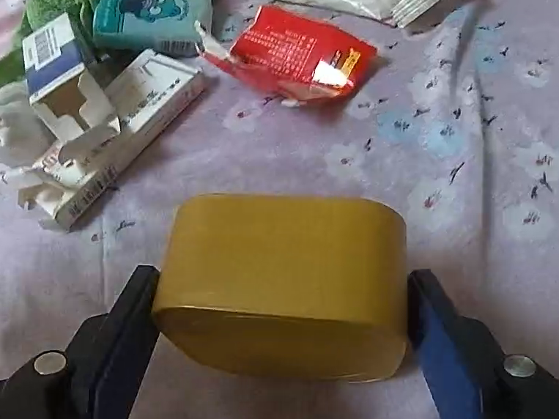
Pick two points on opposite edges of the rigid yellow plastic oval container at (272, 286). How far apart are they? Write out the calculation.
Physical span ≈ 5.9 cm
Edges: (159, 282), (406, 291)
Span in pixels = sqrt((406 - 159)^2 + (291 - 282)^2) = 247 px
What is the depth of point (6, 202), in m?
0.226
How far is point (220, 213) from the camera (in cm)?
11.0
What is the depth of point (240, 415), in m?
0.131
